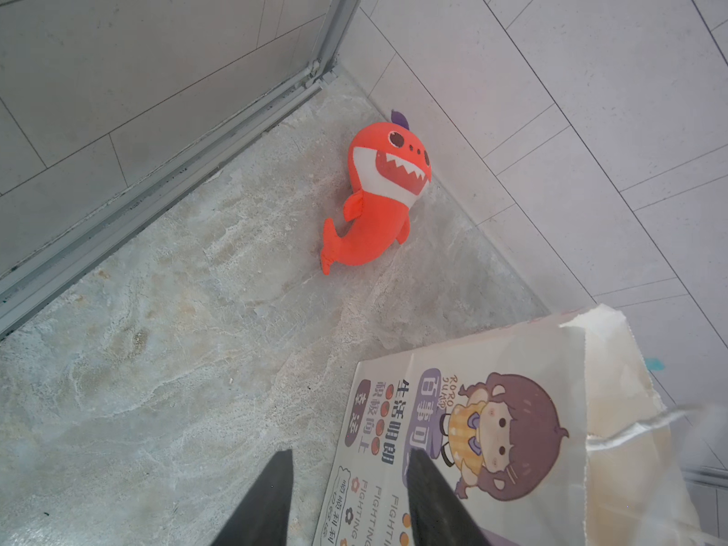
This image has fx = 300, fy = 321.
Query: Shift the hand to face the red plush shark seen at (378,198): how much over and up or down? Report lengths in cm. A rough figure will do. Number only. Count right and down as positive.
Result: (+4, -1)
Query: if the hand moves 60 centimeters straight ahead, does it still fall short of the red plush shark seen at (378,198)
Result: Nope
